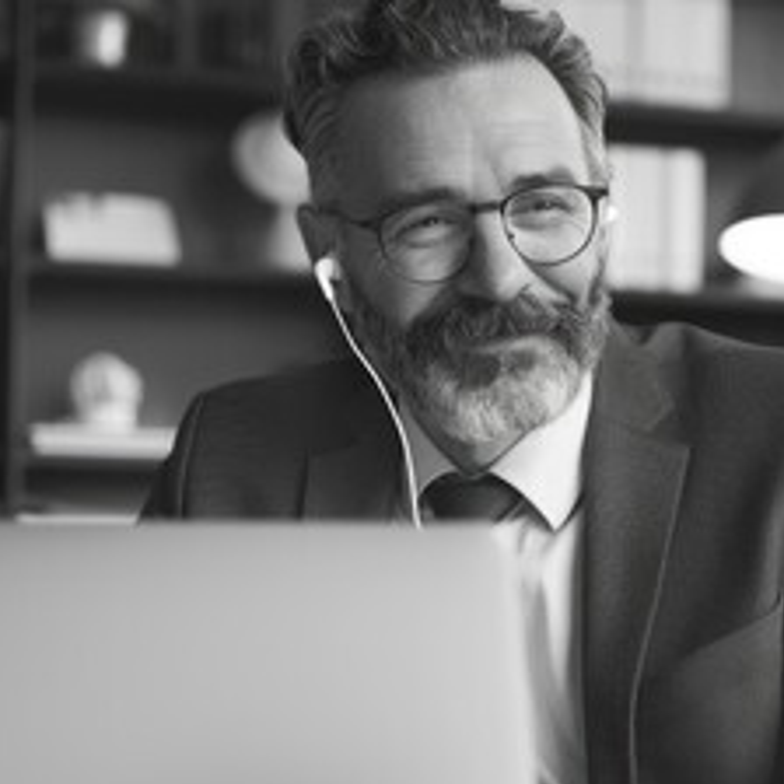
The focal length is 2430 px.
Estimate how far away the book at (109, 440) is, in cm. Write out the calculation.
Edge pixels: (30, 437), (172, 446)
Actual size: about 25.4 cm
Size in the image = sqrt((172 - 30)^2 + (446 - 437)^2) = 142 px
Depth = focal length * actual size / size in the image = 2430 * 25.4 / 142 = 434.7 cm
